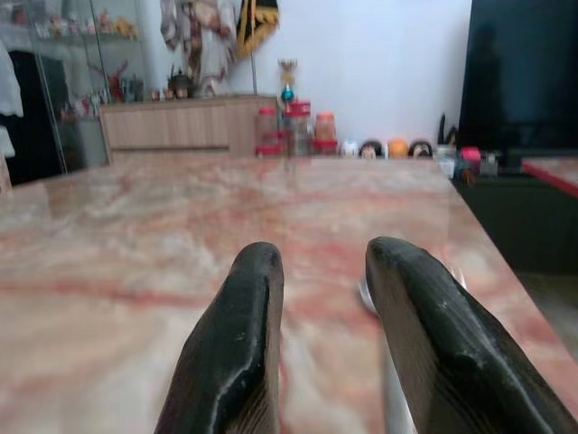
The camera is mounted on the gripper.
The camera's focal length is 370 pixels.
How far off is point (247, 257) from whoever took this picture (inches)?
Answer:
3.4 in
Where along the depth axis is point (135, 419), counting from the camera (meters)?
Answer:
0.186 m
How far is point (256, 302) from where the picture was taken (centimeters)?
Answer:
6.7 cm
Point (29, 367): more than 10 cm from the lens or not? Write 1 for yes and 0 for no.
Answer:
1
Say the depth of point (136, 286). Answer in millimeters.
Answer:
315 mm
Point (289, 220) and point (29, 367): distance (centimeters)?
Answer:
31.2 cm
